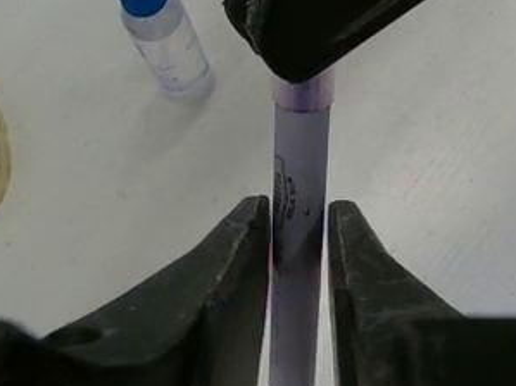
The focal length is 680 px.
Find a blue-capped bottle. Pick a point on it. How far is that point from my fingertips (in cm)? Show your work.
Where the fingertips would meet: pixel (297, 215), depth ≈ 14.9 cm
Blue-capped bottle: pixel (152, 11), depth ≈ 32.5 cm
Ahead = object depth − fingertip depth = 32.5 − 14.9 = 17.6 cm
Right of the fingertips ≈ -7.6 cm
Down from the fingertips ≈ -7.8 cm
Total distance = √(ahead² + right² + down²) = √(17.6² + (-7.6)² + (-7.8)²) = 20.7 cm
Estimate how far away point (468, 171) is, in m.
0.38
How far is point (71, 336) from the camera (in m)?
0.07
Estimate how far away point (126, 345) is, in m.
0.07
